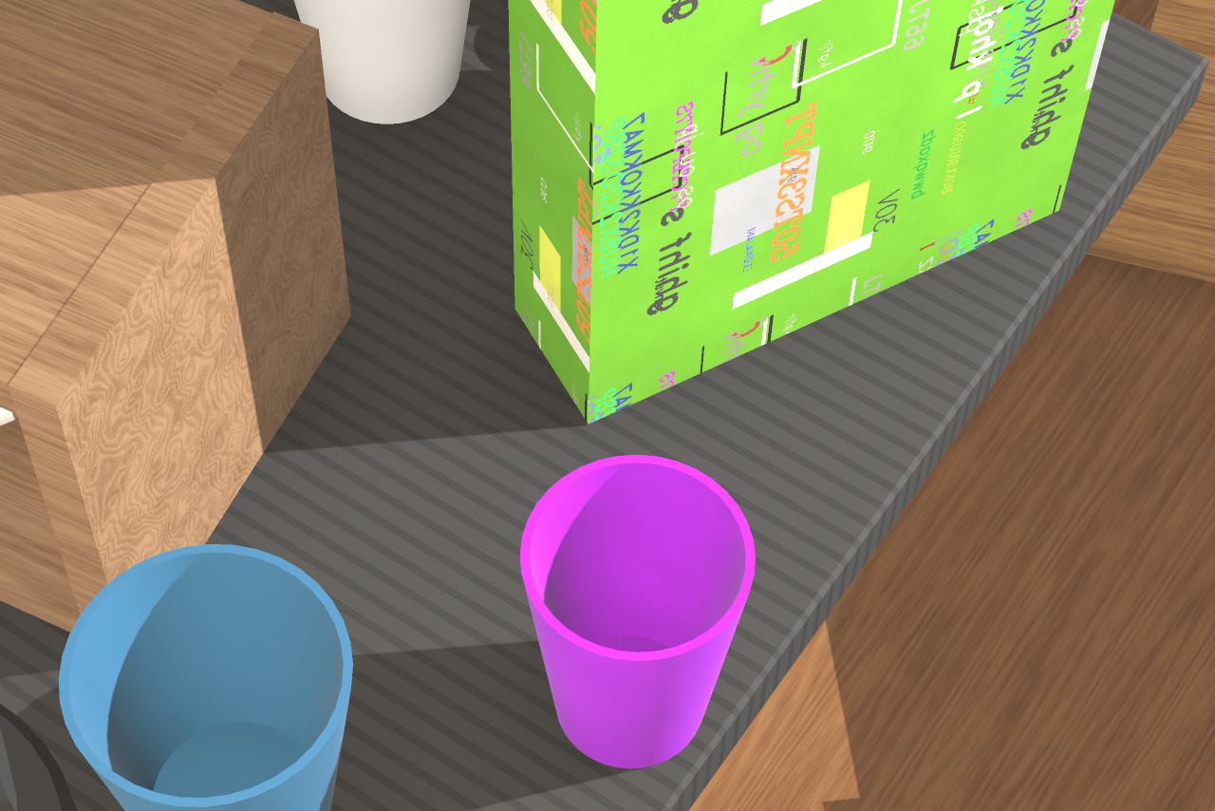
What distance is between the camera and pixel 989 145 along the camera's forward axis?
97.9 cm

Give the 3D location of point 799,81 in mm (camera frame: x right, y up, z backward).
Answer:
(63, 106, -881)

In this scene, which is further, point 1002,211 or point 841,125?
point 1002,211

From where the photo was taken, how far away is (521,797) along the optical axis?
2.993 ft

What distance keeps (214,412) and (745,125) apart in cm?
20.6

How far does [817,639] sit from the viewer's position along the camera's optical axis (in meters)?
1.880

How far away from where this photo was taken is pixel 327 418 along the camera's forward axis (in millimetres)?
991

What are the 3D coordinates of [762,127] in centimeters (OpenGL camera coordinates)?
(5.1, 9.2, -89.2)

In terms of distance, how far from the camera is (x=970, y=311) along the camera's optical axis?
1.022 metres

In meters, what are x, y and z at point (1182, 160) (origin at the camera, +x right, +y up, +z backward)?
(0.412, 0.176, -1.937)

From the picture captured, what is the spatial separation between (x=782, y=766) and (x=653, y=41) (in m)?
1.071

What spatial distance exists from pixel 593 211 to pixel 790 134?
7.5cm

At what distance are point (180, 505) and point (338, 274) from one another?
0.368 feet

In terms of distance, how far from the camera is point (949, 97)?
93.8 centimetres

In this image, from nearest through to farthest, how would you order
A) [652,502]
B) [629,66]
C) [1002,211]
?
[629,66], [652,502], [1002,211]

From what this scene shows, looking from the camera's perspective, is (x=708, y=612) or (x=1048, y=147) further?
(x=1048, y=147)

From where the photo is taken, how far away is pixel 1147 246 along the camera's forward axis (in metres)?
2.029

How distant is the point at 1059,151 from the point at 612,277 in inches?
7.75

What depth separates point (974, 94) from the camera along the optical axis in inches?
37.19

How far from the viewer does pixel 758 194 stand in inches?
36.38

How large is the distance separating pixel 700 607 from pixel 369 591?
0.124 m

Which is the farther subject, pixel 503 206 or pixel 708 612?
pixel 503 206

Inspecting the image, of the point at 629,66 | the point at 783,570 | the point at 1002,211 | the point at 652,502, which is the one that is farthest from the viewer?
the point at 1002,211
